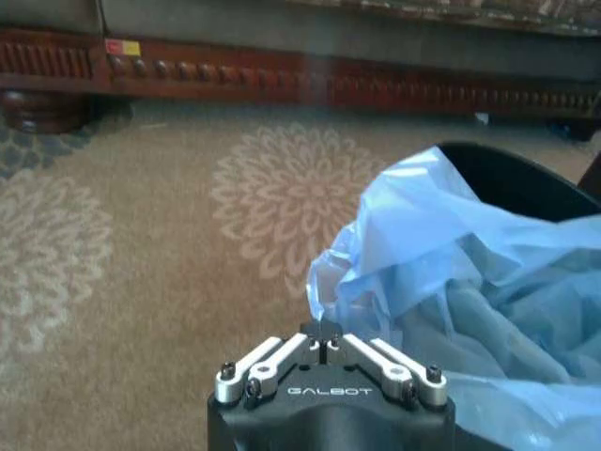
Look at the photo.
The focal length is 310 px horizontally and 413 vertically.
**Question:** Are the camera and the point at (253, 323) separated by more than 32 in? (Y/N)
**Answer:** N

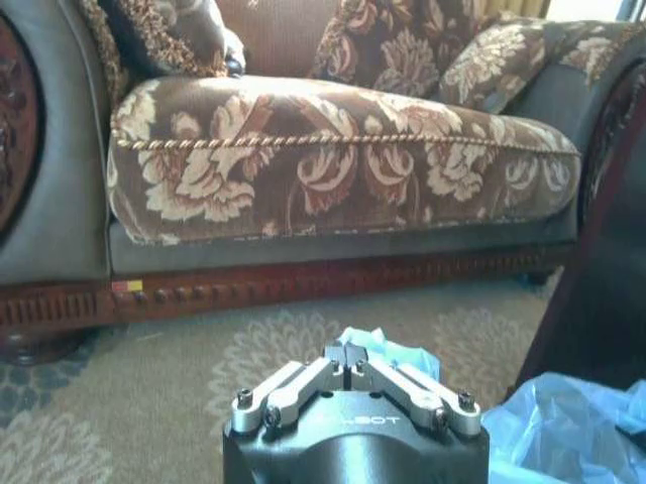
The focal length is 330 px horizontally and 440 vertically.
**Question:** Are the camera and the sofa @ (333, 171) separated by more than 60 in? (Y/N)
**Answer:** N

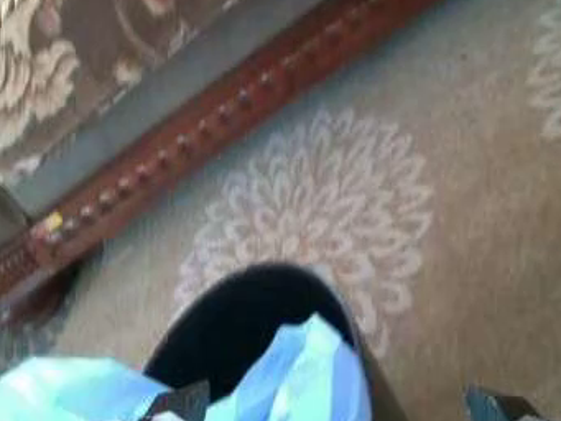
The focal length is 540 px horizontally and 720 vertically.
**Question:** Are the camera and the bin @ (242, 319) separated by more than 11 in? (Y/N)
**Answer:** Y

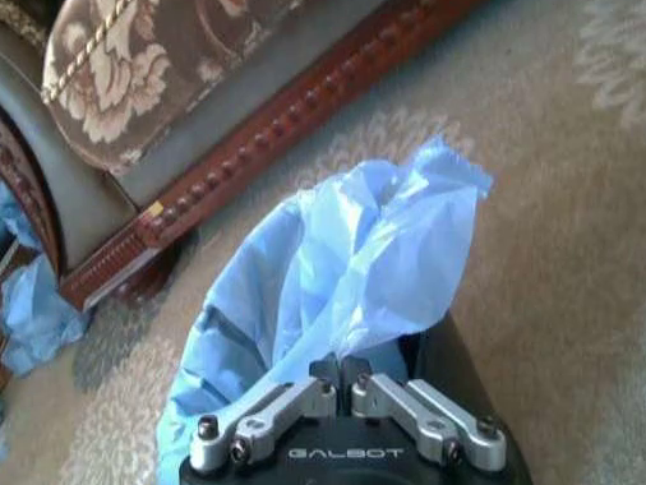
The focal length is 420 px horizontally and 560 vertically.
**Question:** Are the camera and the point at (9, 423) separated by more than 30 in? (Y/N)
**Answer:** Y

